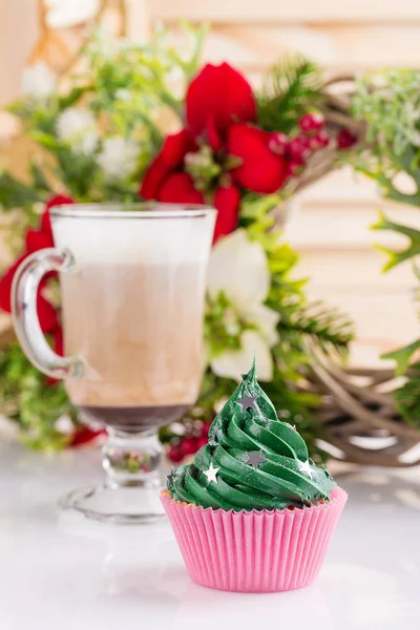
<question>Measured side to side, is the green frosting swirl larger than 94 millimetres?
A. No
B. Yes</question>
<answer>A.</answer>
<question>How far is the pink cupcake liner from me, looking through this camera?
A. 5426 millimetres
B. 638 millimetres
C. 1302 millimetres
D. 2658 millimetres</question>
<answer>B.</answer>
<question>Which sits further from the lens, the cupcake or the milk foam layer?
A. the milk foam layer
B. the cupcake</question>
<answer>A.</answer>
